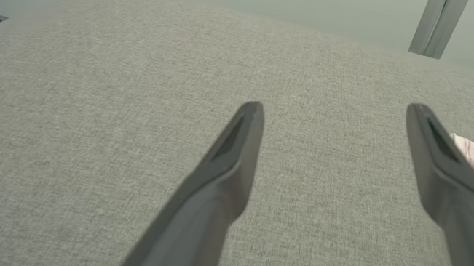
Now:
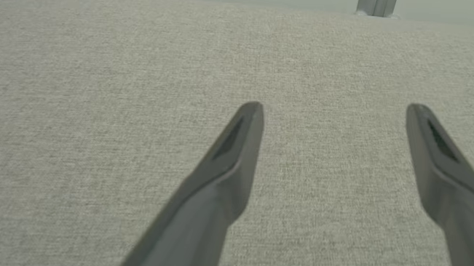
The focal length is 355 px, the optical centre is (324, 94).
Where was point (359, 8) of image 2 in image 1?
[410, 49]
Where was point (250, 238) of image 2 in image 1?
[341, 184]
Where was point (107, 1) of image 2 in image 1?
[227, 14]
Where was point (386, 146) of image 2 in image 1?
hidden
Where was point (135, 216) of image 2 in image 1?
[267, 156]
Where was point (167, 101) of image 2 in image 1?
[281, 90]
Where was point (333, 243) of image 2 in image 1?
[395, 199]
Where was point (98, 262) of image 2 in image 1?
hidden
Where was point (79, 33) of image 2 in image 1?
[213, 34]
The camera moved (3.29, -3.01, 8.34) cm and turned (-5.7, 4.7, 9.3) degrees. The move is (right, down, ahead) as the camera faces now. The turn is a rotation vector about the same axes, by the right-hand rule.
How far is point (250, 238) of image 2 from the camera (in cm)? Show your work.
In image 1: (341, 184)
Lens distortion: small
Corrected for the turn = (341, 184) rotated by (5.7, -4.7, -9.3) degrees = (323, 146)
Shift in y = 146 - 238 = -92 px
Pixels from centre = 146 - 94 = 52 px
Depth = (focal length · move down - pixels from centre · move ahead) / shift = (355 · (-3.01) - 52 · 8.34) / (-92) = (-1068.55 - 433.68) / (-92) = -1502.23 / (-92) = 16.3 cm
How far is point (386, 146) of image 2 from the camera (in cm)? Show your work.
In image 1: hidden, so can't triangulate
Estimated depth ≈ 21.7 cm
